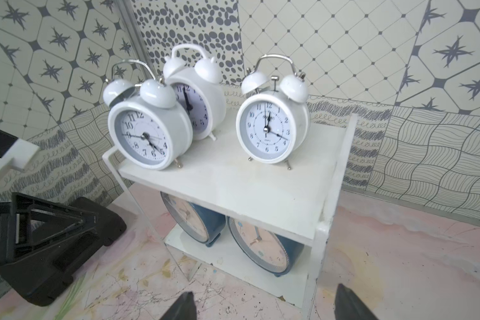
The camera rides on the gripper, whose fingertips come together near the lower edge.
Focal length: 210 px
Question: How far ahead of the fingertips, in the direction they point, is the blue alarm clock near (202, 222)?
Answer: about 20.3 centimetres

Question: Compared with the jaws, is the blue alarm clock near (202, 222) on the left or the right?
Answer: left

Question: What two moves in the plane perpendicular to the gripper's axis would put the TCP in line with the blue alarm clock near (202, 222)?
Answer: left: 9.7 centimetres; down: 11.3 centimetres

